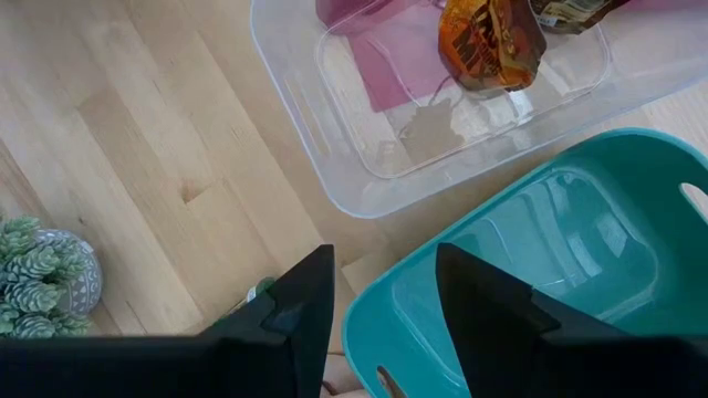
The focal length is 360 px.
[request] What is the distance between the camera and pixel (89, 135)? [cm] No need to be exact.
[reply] Maybe 33 cm.
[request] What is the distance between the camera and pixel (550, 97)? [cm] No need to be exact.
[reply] Maybe 24 cm.
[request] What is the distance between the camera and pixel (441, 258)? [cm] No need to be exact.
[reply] Maybe 11 cm.
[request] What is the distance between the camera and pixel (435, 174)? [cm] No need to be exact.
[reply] Maybe 26 cm.
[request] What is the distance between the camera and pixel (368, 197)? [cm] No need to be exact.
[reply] Maybe 28 cm.
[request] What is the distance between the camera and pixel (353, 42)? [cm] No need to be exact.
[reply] Maybe 26 cm.
